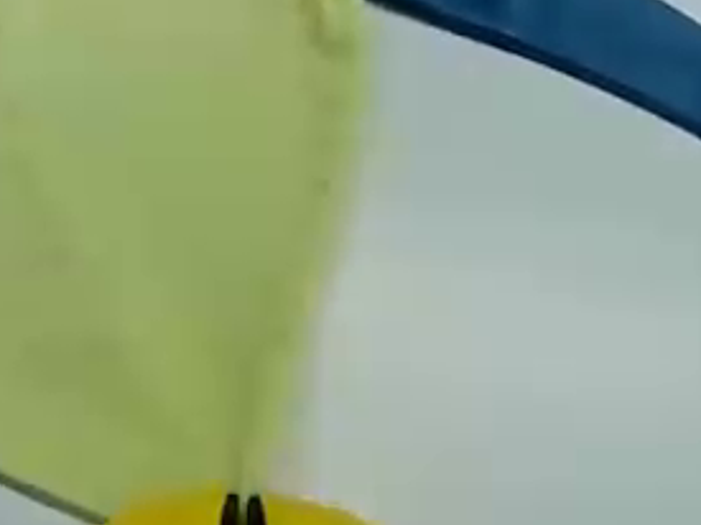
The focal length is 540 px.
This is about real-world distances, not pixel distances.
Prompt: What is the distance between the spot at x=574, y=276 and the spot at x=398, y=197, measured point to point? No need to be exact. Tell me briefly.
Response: Close to 0.06 m.

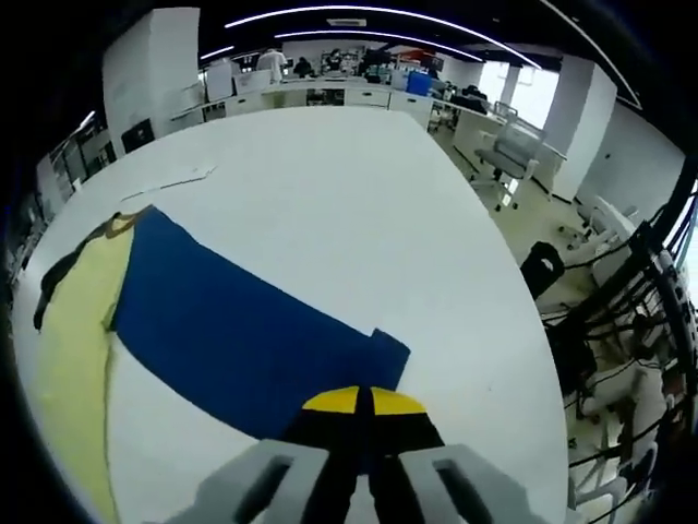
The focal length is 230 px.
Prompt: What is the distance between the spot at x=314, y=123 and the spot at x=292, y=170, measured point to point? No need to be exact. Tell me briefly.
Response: Close to 0.29 m.

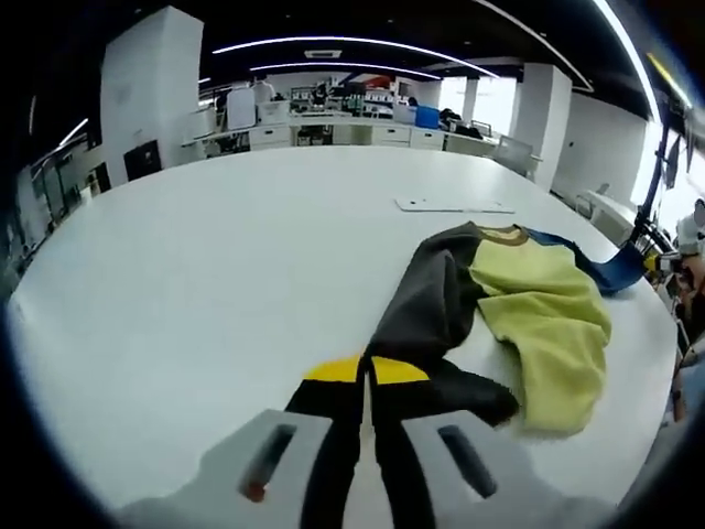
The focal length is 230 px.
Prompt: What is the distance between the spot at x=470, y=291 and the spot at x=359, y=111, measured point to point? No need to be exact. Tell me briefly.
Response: Close to 5.47 m.

